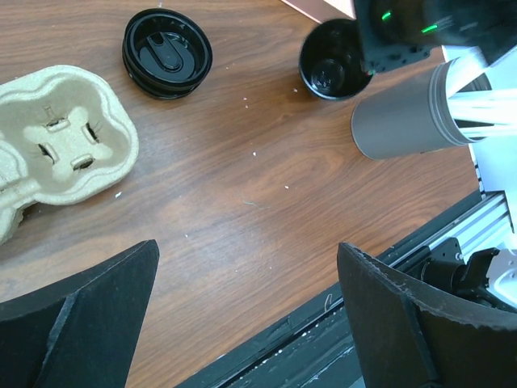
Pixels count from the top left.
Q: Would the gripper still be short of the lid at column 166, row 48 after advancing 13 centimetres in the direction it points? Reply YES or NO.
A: YES
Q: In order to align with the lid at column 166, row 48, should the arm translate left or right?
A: left
